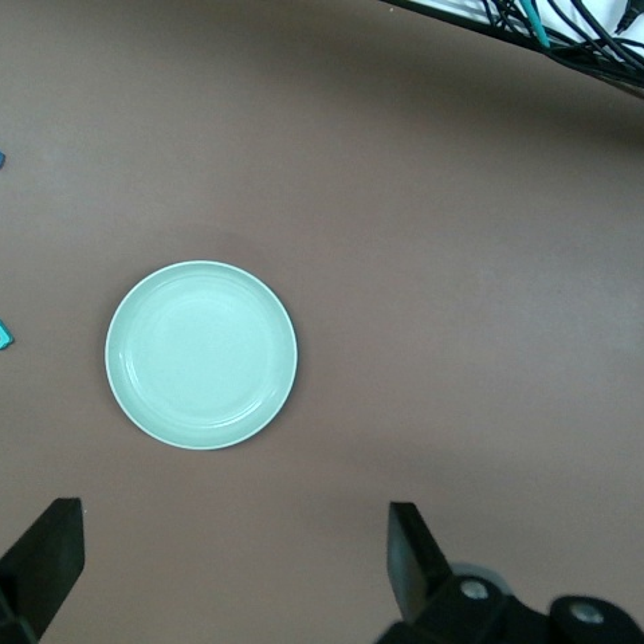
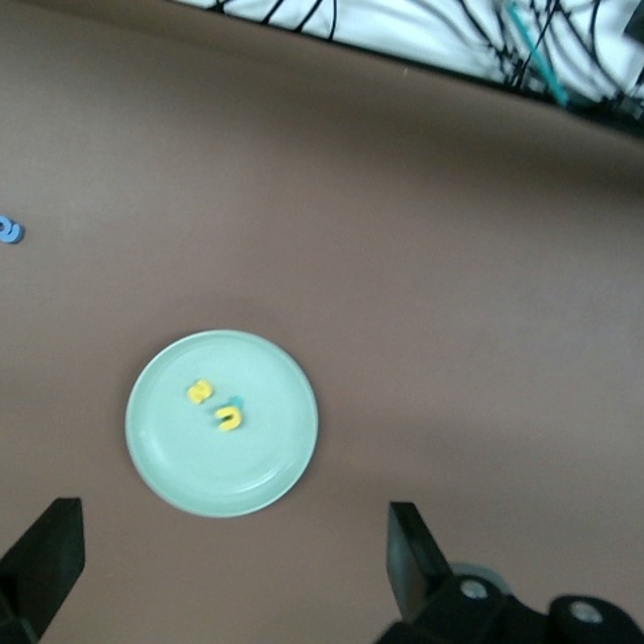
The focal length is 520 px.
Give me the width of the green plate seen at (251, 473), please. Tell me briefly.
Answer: The width of the green plate seen at (251, 473) is 8.0 in.
